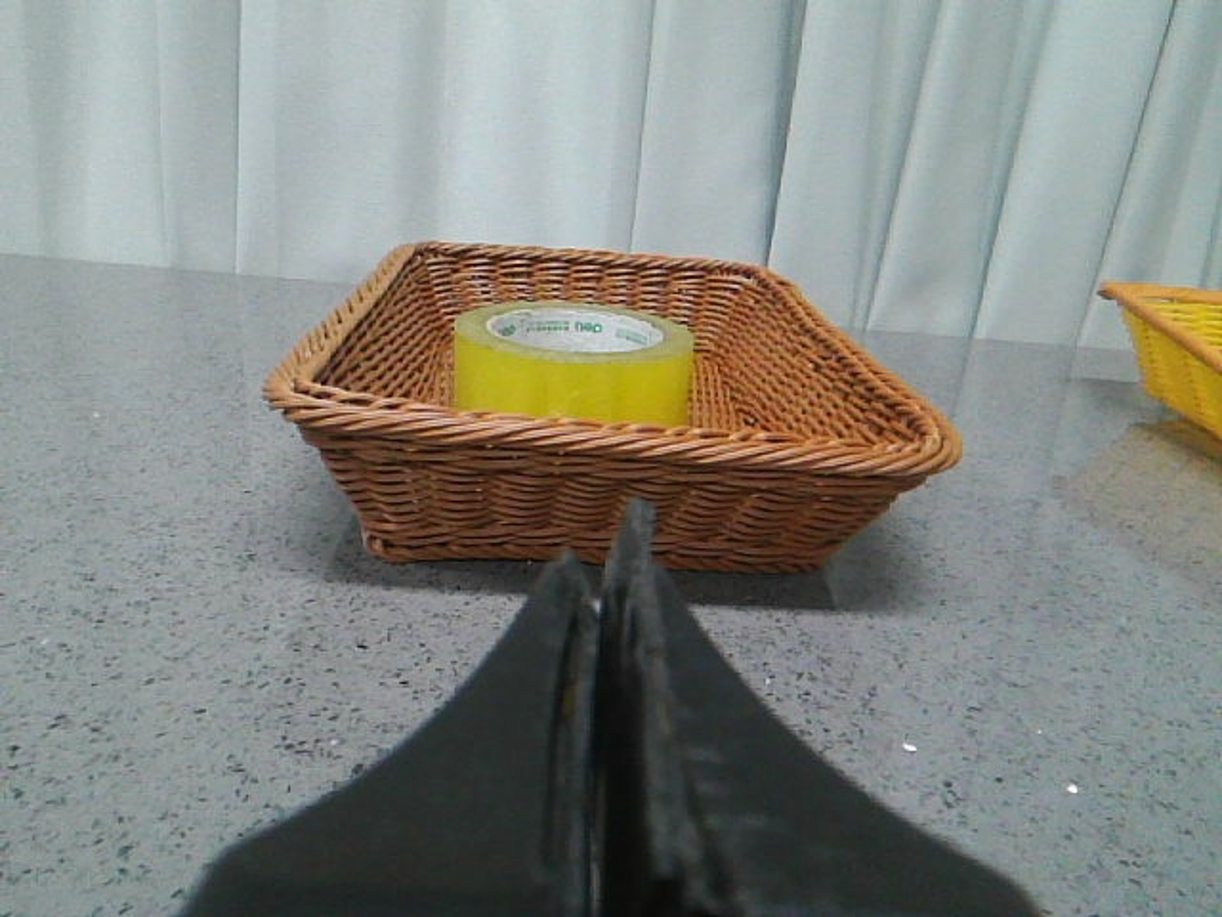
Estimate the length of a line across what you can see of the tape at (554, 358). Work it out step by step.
True size ≈ 10.4 cm
Edge pixels: (455, 350), (691, 370)
Size in the image = sqrt((691 - 455)^2 + (370 - 350)^2) = 237 px
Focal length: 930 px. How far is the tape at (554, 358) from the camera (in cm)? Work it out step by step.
Depth = focal length * true size / size in the image = 930 * 10.4 / 237 = 40.8 cm
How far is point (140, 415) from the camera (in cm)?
46.0
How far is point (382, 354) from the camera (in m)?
0.442
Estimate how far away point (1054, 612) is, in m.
0.356
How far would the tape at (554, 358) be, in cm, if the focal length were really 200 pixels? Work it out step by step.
Depth = focal length * true size / size in the image = 200 * 10.4 / 237 = 8.8 cm
